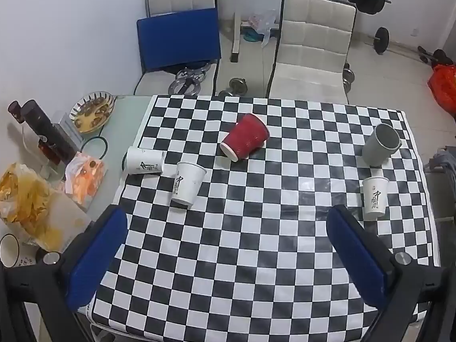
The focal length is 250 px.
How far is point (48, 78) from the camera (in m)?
0.60
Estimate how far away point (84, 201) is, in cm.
53.6
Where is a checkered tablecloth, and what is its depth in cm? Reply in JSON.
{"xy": [244, 247], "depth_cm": 50.6}
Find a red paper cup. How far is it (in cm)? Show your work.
Location: (245, 136)
Opposite edges: (228, 157), (261, 121)
Apparent size = √((261 − 228)² + (157 − 121)²) = 49 px
Actual size ≈ 12.2 cm
Distance from the camera = focal length × actual size ÷ apparent size = 250 × 12.2 ÷ 49 = 62.2 cm
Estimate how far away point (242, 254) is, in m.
0.50
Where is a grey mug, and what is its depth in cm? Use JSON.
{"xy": [380, 144], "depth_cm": 53.6}
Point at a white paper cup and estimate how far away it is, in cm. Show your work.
Location: (187, 183)
Opposite edges: (177, 204), (194, 164)
Apparent size = √((194 − 177)² + (204 − 164)²) = 43 px
Actual size ≈ 10.1 cm
Distance from the camera = focal length × actual size ÷ apparent size = 250 × 10.1 ÷ 43 = 58.7 cm
